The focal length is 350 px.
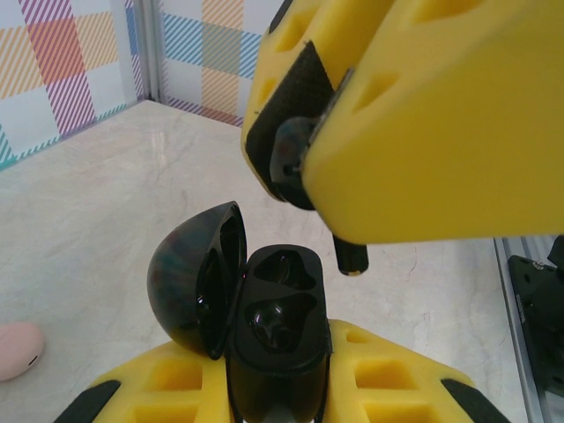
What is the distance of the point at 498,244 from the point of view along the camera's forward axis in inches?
20.35

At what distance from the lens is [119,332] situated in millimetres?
333

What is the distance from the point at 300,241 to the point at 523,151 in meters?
0.43

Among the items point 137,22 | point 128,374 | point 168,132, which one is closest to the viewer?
point 128,374

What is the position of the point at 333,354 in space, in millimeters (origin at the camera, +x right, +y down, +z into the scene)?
(11, 28, 68)

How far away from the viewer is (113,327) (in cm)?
33.6

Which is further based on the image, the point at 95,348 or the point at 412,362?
the point at 95,348

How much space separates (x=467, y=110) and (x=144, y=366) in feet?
0.21

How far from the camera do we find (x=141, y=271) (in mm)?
392

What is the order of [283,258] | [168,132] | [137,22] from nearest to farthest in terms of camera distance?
[283,258] → [168,132] → [137,22]

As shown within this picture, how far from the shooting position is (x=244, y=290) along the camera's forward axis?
80 mm

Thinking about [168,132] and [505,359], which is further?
[168,132]

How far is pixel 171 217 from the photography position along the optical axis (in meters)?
0.47

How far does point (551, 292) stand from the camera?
389 mm

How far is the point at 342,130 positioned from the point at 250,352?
45 mm

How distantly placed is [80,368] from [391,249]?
0.39 m

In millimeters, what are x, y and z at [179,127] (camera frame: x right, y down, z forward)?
(-189, -165, 670)

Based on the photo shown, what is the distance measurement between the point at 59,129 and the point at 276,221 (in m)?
0.43

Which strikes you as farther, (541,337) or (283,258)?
(541,337)

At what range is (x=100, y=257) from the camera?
0.40 metres

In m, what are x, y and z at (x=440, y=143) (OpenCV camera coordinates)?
(0.017, -0.007, 0.037)

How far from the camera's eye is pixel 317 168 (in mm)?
42

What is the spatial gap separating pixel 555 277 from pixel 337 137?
471 millimetres
